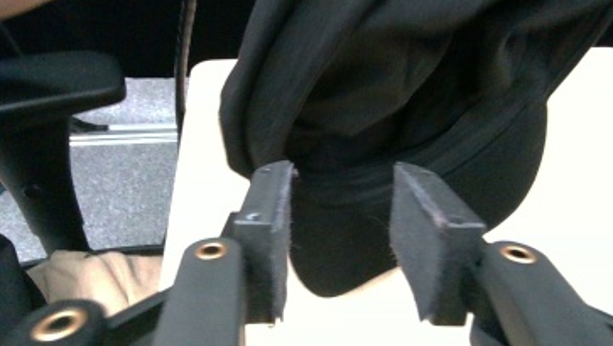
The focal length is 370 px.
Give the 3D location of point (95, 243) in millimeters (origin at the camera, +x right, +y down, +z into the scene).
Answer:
(-555, 186, 958)

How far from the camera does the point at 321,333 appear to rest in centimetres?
25.5

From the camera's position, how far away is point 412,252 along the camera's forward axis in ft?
0.285

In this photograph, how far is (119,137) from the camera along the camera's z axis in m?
1.157

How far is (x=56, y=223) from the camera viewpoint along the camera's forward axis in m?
0.464

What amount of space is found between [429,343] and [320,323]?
0.077m

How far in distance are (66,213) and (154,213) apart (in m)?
0.578

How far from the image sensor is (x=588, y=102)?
16.71 inches

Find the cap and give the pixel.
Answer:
[387, 63]

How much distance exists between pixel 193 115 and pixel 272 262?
33.7 centimetres

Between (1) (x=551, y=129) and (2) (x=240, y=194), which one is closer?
(2) (x=240, y=194)

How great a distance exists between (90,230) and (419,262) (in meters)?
1.089

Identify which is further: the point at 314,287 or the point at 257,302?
the point at 314,287

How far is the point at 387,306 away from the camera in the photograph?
10.60 inches

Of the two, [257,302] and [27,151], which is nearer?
[257,302]

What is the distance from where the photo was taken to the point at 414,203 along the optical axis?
8.6 centimetres

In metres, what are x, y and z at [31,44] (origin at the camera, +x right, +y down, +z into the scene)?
(-0.744, -0.347, 0.969)

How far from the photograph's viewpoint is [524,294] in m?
0.056
